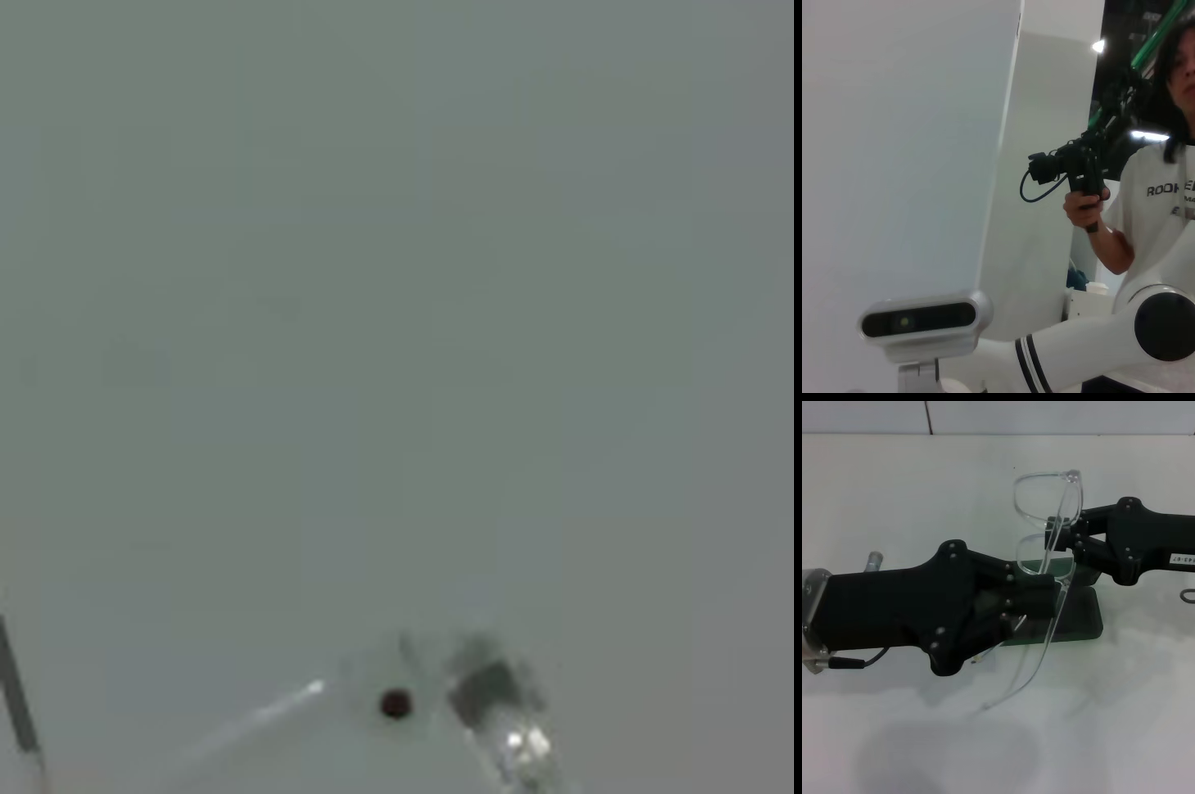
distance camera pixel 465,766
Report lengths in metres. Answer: around 0.769 metres
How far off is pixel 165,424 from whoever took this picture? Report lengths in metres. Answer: around 0.744 metres
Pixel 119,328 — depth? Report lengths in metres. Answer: around 0.740 metres
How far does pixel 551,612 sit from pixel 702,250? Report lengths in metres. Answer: around 0.123 metres
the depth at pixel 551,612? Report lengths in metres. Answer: around 0.774 metres
